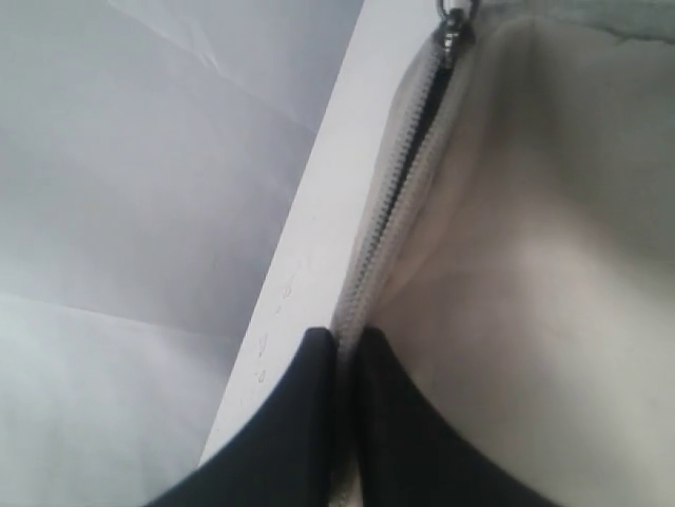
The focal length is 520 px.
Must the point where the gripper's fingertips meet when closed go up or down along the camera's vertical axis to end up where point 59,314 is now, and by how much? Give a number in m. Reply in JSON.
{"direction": "down", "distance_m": 0.034}

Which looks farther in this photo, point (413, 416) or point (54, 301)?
point (54, 301)

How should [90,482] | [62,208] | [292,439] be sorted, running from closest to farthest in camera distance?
[292,439] → [62,208] → [90,482]

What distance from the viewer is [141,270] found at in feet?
1.455

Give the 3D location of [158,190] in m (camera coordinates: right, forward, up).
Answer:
(-0.148, 0.436, 0.033)

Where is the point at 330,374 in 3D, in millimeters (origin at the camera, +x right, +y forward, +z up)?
(-1, 97, -27)

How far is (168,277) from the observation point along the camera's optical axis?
460mm

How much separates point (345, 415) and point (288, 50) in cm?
42.5

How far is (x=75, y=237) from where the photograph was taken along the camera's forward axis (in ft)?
1.323

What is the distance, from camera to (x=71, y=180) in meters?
0.392

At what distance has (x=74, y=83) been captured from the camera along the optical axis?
37.9cm

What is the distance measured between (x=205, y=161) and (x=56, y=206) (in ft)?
0.398

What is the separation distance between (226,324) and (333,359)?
42.9 cm

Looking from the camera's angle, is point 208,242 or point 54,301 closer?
point 54,301

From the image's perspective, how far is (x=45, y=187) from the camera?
382 millimetres

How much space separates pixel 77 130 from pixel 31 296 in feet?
0.424

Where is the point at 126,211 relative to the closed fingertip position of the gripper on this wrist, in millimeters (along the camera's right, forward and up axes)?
(-172, 303, 47)

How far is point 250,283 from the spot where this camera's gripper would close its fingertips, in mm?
408

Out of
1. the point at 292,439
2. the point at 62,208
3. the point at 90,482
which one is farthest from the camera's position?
the point at 90,482

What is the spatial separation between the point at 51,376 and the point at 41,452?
0.064m

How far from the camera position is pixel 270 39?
0.464 m

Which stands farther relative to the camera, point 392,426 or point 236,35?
point 236,35

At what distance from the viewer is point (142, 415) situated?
1.559ft

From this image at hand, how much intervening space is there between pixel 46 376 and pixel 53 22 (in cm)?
26.6

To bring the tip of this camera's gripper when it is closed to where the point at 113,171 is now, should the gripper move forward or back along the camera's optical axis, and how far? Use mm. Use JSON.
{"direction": "forward", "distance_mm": 290}

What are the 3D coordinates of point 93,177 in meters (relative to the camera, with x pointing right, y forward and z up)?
(-0.186, 0.401, 0.040)

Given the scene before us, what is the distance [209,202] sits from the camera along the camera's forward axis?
46.6 cm
